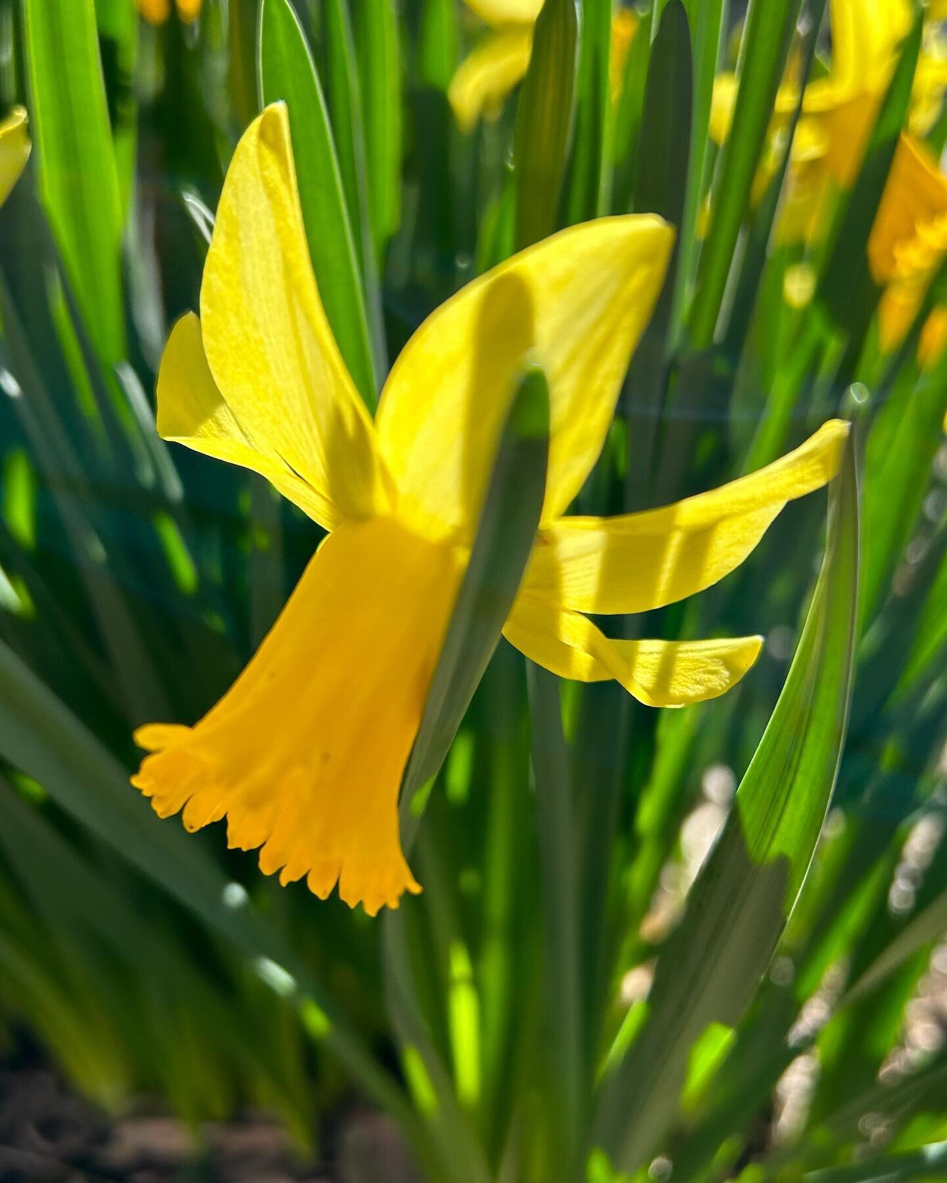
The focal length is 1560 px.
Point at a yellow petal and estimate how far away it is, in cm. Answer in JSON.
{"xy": [282, 330], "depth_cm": 13.2}
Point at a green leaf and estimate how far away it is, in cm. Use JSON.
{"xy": [750, 858], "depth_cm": 15.4}
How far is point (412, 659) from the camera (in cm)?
14.1
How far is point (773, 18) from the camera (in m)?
0.178
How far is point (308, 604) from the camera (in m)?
0.142
